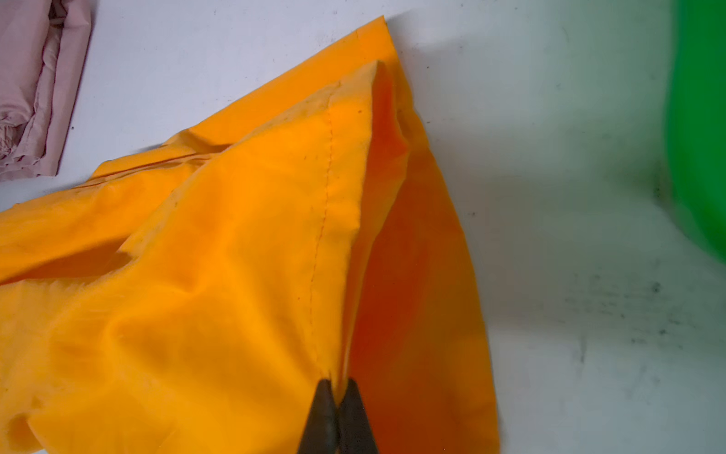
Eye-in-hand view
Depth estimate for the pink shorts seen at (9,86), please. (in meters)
Roughly 0.362 meters from the viewpoint.
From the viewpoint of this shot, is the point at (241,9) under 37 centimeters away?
yes
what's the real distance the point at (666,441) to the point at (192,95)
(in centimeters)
About 39.5 centimeters.
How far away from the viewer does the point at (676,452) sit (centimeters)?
I'd estimate 14.5 centimeters.
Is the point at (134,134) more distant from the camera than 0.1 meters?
yes
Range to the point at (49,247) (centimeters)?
Looks like 27.7 centimeters.
